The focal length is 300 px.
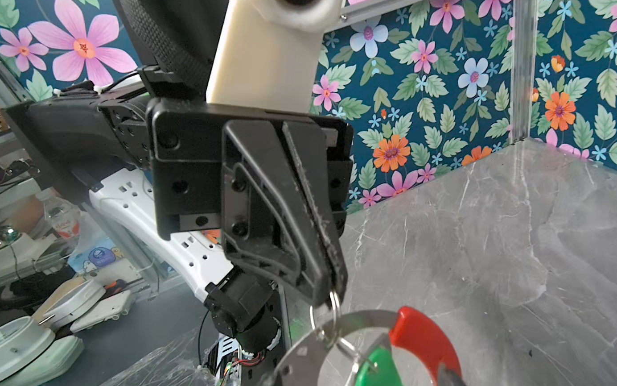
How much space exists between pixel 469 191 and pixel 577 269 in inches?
10.90

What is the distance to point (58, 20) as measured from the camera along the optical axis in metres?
0.592

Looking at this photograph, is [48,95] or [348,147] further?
[48,95]

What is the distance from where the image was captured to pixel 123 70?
62.8cm

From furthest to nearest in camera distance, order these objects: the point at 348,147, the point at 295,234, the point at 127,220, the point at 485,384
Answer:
the point at 127,220
the point at 485,384
the point at 348,147
the point at 295,234

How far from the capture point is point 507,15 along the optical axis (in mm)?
677

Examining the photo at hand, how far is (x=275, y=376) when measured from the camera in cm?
8.5

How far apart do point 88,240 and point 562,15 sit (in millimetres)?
1162

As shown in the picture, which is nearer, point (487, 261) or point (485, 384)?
point (485, 384)

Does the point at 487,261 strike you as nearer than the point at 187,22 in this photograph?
No

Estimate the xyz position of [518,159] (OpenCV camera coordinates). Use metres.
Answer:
(0.517, -0.077, 0.671)

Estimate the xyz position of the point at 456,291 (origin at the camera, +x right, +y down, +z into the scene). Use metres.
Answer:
(0.242, 0.151, 0.449)

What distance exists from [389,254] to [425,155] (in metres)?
0.342

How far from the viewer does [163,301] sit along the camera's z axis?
70.8cm

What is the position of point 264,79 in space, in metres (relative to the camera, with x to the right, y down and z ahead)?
(-0.019, -0.050, 0.152)

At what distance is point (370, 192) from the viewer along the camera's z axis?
810mm

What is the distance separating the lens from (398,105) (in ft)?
2.391

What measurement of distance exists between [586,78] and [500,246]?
41.5 cm

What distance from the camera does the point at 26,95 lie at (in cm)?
61.7

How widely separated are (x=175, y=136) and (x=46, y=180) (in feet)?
1.248

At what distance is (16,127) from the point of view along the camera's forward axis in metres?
0.387

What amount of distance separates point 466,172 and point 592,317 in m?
0.421

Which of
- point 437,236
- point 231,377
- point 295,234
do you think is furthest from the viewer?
point 437,236
